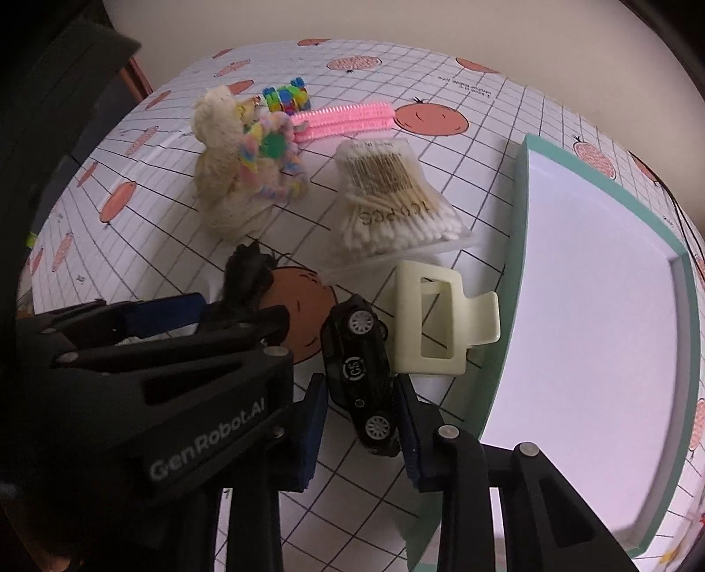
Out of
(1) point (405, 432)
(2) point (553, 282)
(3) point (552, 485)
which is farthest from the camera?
(2) point (553, 282)

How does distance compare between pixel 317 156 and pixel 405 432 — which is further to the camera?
pixel 317 156

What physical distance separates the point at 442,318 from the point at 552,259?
0.096 m

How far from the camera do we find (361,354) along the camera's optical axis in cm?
10.7

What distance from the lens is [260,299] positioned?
0.507ft

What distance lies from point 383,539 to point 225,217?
225 millimetres

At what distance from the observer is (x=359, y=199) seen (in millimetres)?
136

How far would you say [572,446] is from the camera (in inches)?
4.50

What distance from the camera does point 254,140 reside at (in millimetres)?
128

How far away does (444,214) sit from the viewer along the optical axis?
14.3cm

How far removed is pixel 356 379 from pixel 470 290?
90 millimetres

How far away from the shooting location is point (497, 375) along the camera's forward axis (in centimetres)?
11.5

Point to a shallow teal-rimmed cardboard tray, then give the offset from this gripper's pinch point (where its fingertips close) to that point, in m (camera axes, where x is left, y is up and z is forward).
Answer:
(522, 247), offset (-0.090, 0.071, -0.003)

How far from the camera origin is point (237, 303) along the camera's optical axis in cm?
14.2

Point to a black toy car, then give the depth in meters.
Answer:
[360, 374], 0.106 meters

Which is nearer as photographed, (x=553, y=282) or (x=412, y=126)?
(x=553, y=282)

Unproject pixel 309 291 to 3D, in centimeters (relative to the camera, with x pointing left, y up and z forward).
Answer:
(2.8, 1.1, 15.9)

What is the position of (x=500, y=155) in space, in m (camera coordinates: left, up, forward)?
(-0.122, 0.133, 0.181)

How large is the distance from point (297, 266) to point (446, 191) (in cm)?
11.6
